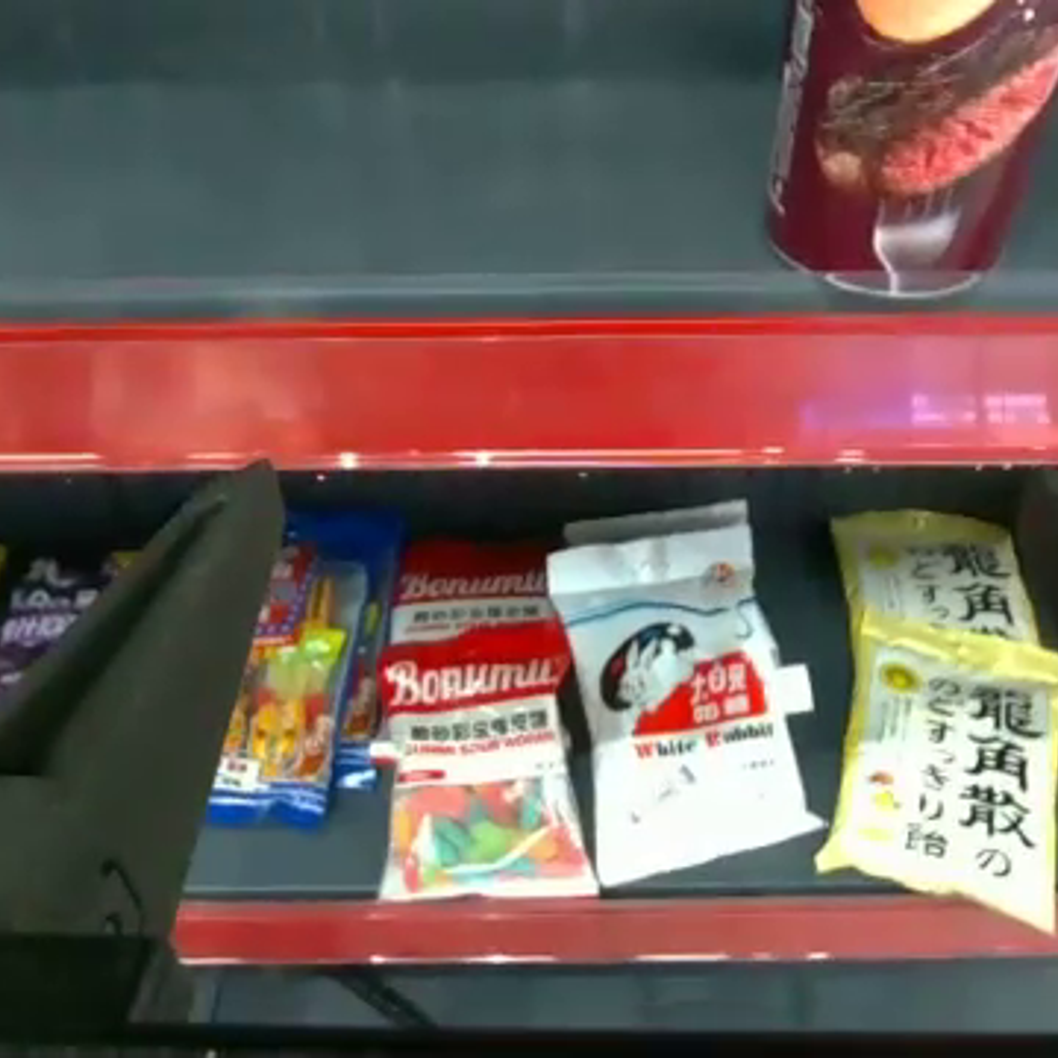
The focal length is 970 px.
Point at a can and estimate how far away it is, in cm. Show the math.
Location: (918, 74)
Edges: (780, 122), (1030, 155)
Size in the image = √((1030 - 780)² + (155 - 122)²) = 252 px
True size ≈ 6.0 cm
Depth = focal length × true size / size in the image = 970 × 6.0 / 252 = 23.1 cm
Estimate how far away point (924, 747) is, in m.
0.600
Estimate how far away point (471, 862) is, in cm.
57.0
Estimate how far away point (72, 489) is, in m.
0.722
